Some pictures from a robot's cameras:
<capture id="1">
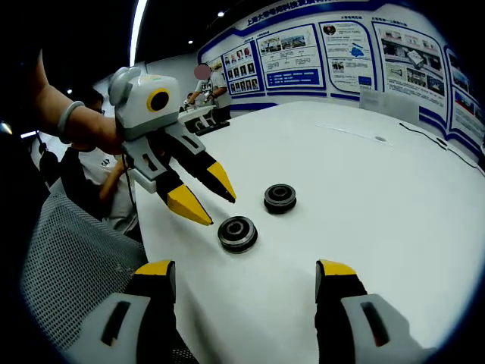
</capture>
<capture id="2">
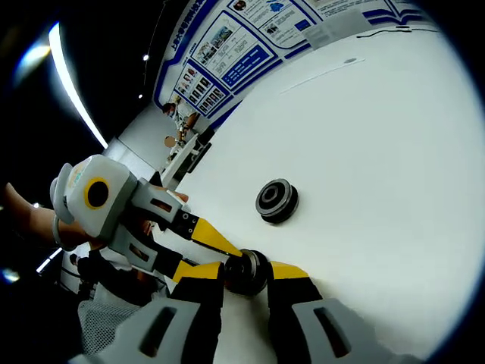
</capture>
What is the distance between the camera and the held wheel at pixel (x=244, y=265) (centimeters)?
12.2 centimeters
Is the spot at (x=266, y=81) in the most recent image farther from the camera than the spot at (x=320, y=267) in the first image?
yep
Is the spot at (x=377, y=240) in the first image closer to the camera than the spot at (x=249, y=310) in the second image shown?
nope
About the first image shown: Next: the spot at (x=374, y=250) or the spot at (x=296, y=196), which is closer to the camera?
the spot at (x=374, y=250)
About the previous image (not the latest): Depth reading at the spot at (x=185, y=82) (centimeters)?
358.1 centimeters
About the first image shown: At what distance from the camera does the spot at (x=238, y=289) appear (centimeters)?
13.0 centimeters
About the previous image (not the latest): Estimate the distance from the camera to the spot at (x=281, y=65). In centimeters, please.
195.2 centimeters
